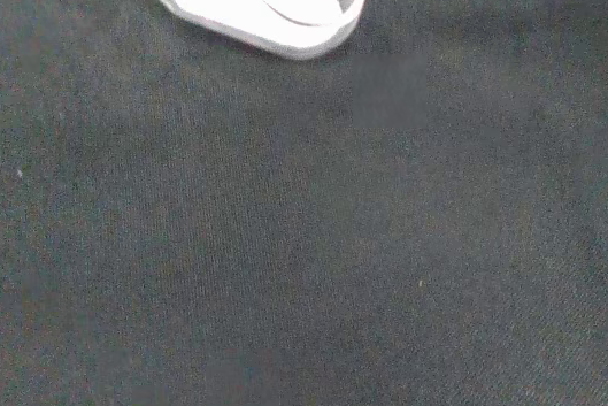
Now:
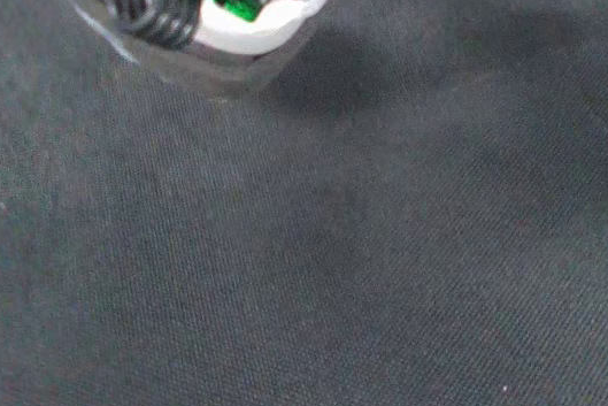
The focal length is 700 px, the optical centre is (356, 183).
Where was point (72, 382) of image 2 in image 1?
[110, 247]
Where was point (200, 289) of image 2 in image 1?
[208, 192]
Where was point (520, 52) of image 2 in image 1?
[479, 34]
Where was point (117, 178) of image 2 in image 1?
[152, 104]
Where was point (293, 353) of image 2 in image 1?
[272, 244]
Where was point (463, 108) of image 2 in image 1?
[426, 75]
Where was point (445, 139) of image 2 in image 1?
[408, 98]
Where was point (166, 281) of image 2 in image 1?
[183, 183]
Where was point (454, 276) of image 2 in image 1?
[399, 202]
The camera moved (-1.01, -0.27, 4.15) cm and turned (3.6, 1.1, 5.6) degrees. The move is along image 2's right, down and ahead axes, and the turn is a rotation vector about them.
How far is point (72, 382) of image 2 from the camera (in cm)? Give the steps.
Match in image 1: (110, 247)
Lens distortion: small
With the camera's turn undone = (110, 247) rotated by (-3.6, -1.1, -5.6) degrees = (102, 317)
Shift in y = 317 − 382 = -65 px
Pixels from centre = 317 − 183 = 134 px
Depth = (focal length × move down − pixels from centre × move ahead) / shift = (700 × (-0.27) − 134 × 4.15) / (-65) = (-189 − 556.1) / (-65) = -745.1 / (-65) = 11.5 cm
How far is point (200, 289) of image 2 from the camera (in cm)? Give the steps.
Match in image 1: (208, 192)
Lens distortion: small
With the camera's turn undone = (208, 192) rotated by (-3.6, -1.1, -5.6) degrees = (197, 251)
Shift in y = 251 − 289 = -38 px
Pixels from centre = 251 − 183 = 68 px
Depth = (focal length × move down − pixels from centre × move ahead) / shift = (700 × (-0.27) − 68 × 4.15) / (-38) = (-189 − 282.2) / (-38) = -471.2 / (-38) = 12.4 cm
